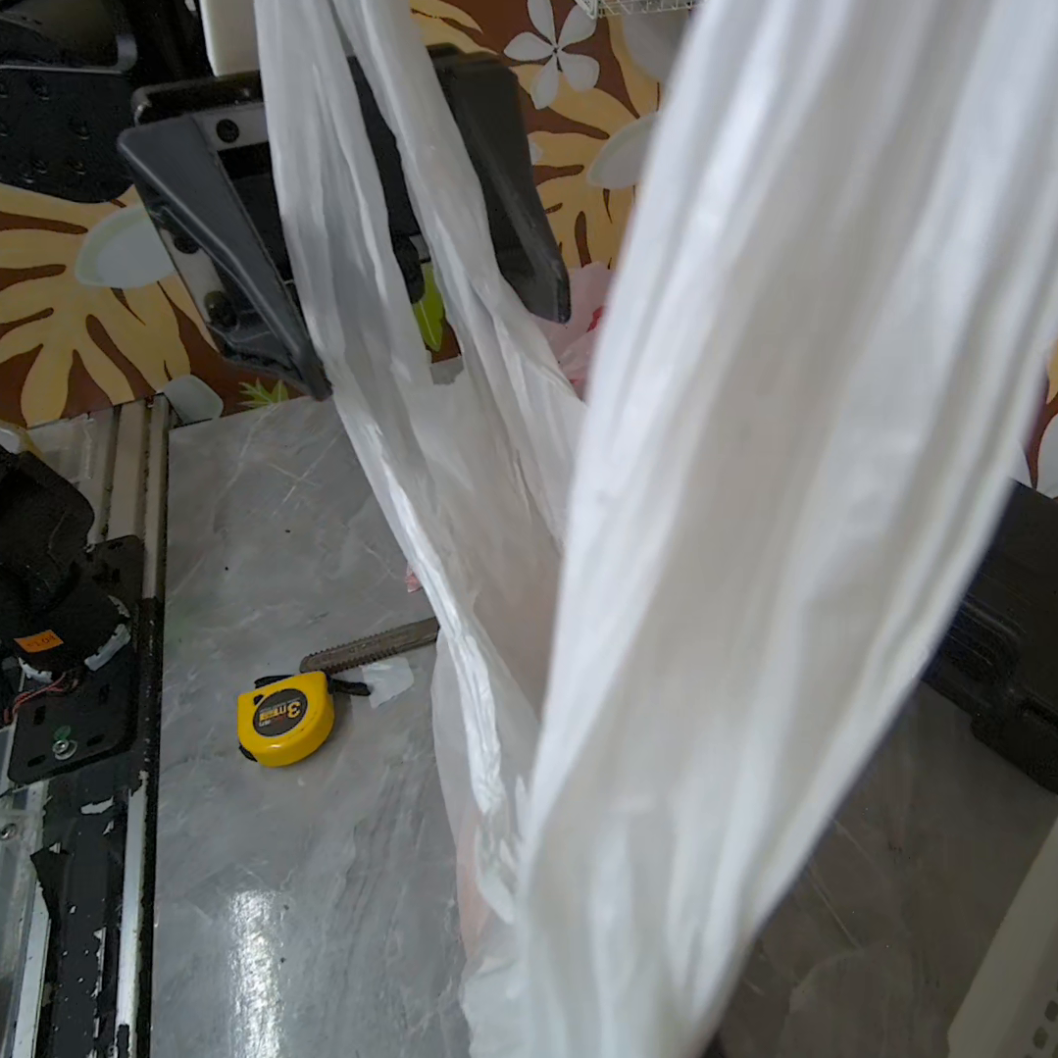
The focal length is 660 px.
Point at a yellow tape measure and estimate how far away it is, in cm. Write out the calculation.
Position in the image: (286, 713)
Opposite edges: (276, 681), (296, 761)
Size in the image = sqrt((296 - 276)^2 + (761 - 681)^2) = 82 px
True size ≈ 5.6 cm
Distance from the camera = focal length * true size / size in the image = 660 * 5.6 / 82 = 45.1 cm
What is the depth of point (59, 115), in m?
0.234
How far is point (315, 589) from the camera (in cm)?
54.7
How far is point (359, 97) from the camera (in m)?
0.177
